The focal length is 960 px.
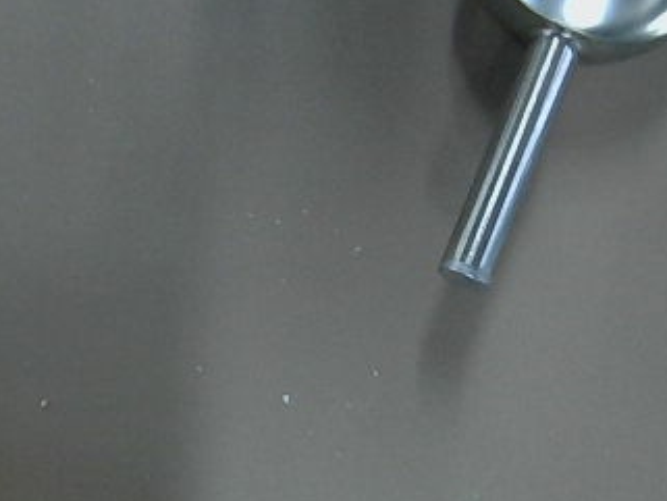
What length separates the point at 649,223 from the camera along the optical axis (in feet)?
1.310

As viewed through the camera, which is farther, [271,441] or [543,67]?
[271,441]

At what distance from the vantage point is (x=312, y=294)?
38.9 cm

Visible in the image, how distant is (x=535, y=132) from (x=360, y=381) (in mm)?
118

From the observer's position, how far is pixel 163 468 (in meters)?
0.380

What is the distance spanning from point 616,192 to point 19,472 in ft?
0.873

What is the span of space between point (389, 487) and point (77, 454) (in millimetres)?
127

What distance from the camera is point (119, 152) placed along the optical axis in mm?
390

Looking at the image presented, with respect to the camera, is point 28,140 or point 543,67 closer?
point 543,67

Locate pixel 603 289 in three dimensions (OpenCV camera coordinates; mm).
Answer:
(108, 16, 396)

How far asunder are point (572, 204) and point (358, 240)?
0.286ft

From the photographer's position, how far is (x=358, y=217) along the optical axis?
393 millimetres

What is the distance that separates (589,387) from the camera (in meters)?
0.392

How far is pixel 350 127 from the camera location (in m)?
0.396

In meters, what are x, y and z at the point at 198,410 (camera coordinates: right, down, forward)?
(-0.055, 0.065, 0.383)

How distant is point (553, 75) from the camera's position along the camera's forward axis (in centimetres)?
35.4

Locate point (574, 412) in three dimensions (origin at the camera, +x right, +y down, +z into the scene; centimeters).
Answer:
(9.6, 6.5, 39.1)

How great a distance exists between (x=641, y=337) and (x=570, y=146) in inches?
3.22

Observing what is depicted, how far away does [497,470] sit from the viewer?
388 mm

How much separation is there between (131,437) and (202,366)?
41 millimetres

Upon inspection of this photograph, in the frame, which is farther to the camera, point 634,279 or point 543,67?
point 634,279
